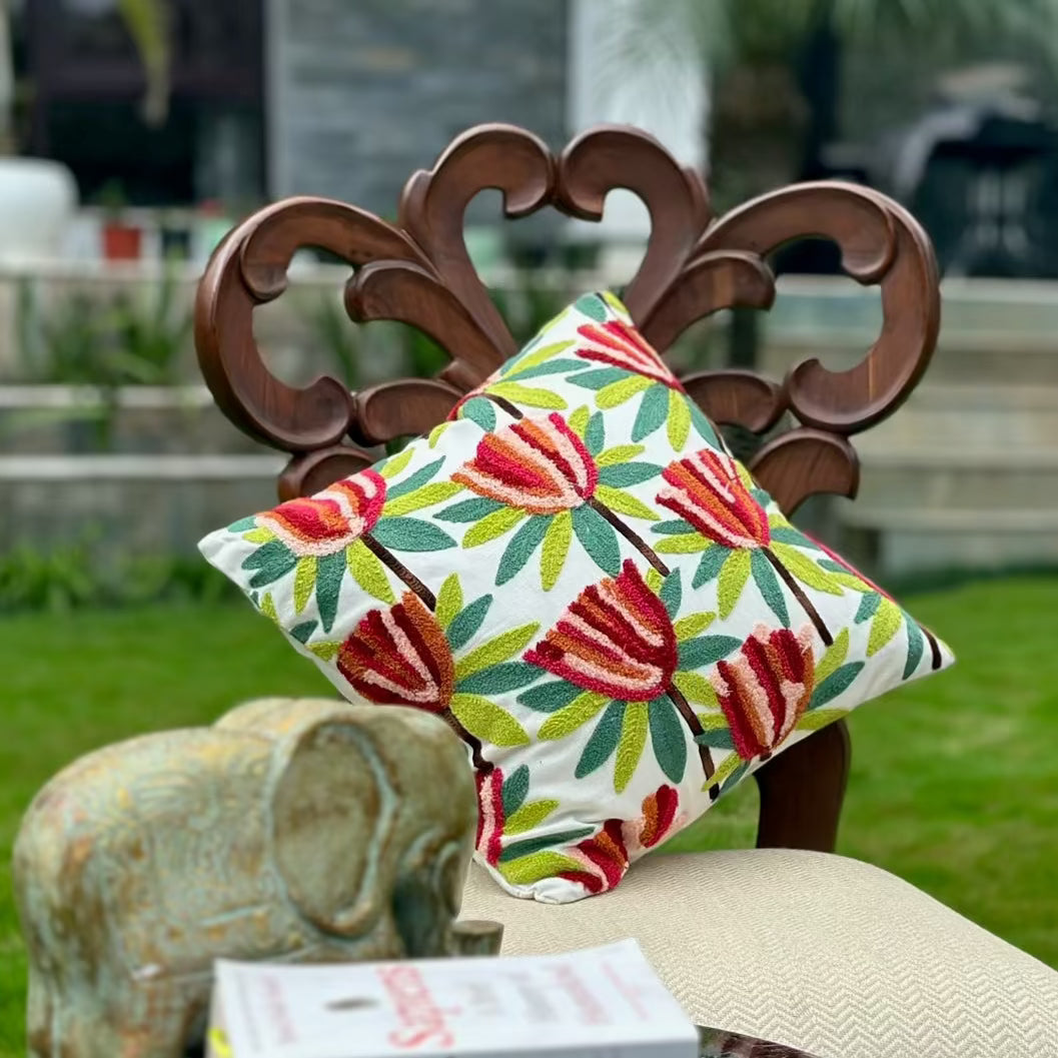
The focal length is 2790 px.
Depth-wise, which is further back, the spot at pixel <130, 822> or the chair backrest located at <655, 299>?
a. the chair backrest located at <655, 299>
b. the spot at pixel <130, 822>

a.

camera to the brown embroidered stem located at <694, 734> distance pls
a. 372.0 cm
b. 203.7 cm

b.

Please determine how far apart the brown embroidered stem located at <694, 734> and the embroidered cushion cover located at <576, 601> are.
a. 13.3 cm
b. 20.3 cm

a.

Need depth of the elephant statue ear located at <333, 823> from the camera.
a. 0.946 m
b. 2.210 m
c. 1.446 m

c.

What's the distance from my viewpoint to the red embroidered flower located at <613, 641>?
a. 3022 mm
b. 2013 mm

b.

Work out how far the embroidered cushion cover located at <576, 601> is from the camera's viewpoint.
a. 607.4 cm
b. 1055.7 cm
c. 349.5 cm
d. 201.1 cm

d.

